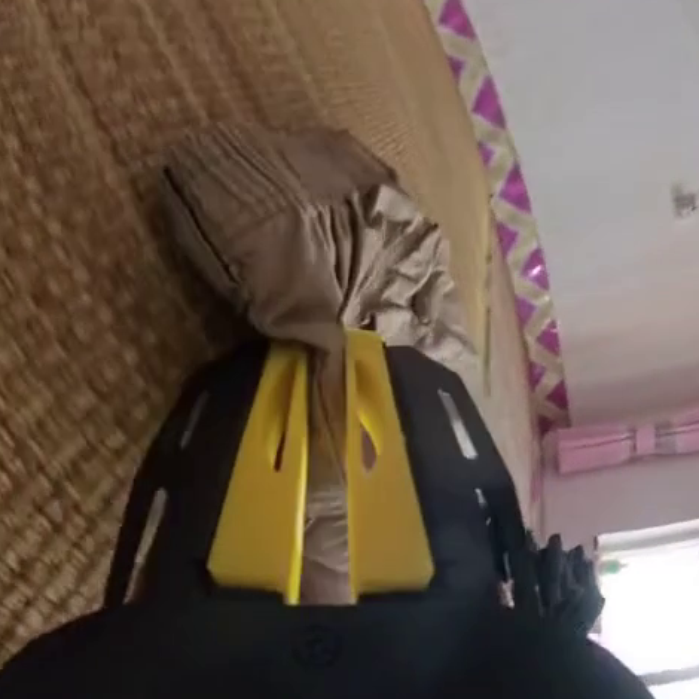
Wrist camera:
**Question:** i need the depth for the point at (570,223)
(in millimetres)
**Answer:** 2434

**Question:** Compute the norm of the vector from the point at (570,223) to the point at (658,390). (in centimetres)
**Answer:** 165.7

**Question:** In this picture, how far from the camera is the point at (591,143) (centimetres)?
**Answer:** 208.4

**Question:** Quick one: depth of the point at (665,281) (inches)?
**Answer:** 95.7

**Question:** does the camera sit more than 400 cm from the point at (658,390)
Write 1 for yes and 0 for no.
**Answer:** 0

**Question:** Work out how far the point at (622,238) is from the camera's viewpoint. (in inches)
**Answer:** 93.6

